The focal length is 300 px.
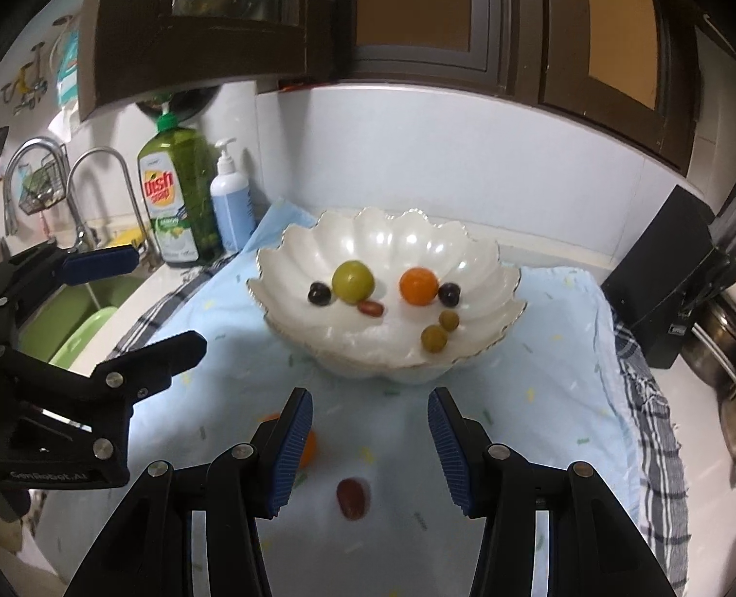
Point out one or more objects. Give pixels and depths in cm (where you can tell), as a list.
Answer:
- white pump bottle (231,197): 38.4 cm
- black box (668,275)
- green dish soap bottle (181,197): 35.1 cm
- loose red grape (352,499): 17.3 cm
- white scalloped bowl (493,280): 32.1 cm

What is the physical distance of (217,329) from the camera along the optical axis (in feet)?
1.019

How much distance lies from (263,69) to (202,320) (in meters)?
0.303

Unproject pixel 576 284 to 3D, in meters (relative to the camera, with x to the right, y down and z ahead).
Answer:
(0.299, -0.024, 0.356)

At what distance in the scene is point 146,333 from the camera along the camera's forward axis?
30.2cm

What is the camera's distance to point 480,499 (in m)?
0.060

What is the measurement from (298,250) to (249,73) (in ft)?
0.749

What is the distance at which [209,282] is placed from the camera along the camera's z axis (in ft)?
1.227

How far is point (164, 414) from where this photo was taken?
220 millimetres

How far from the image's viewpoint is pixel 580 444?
0.653 feet

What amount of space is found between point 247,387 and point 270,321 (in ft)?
0.262

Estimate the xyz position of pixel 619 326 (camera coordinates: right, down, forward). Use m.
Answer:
(0.357, 0.034, 0.315)

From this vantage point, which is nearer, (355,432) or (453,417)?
(453,417)

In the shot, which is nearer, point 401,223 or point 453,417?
point 453,417

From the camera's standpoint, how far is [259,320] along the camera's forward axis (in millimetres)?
324

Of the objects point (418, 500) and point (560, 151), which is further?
point (560, 151)

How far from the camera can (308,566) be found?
0.451 ft

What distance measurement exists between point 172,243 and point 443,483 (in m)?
0.473
